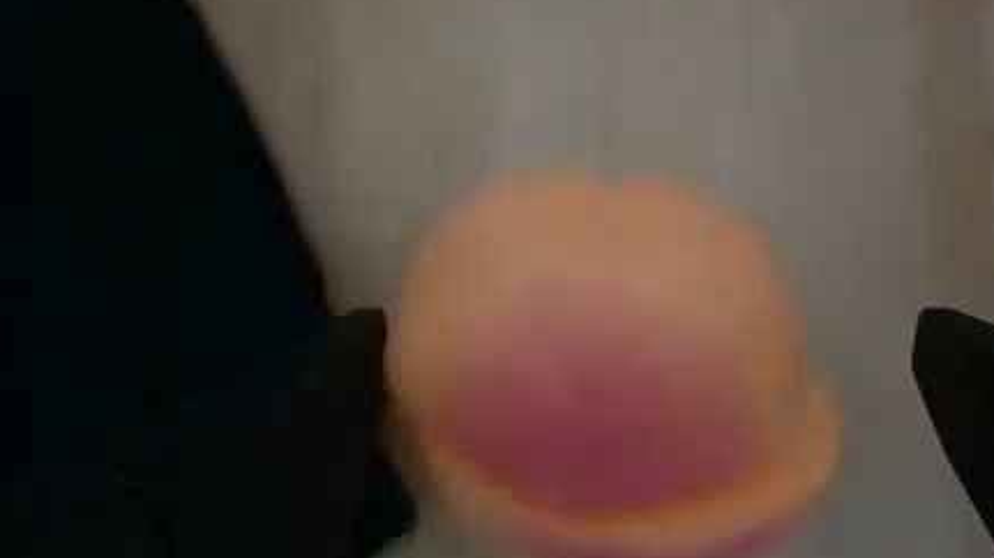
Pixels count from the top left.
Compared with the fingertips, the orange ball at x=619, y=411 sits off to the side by 0.6 cm left.
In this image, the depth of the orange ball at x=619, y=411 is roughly 9.1 cm.
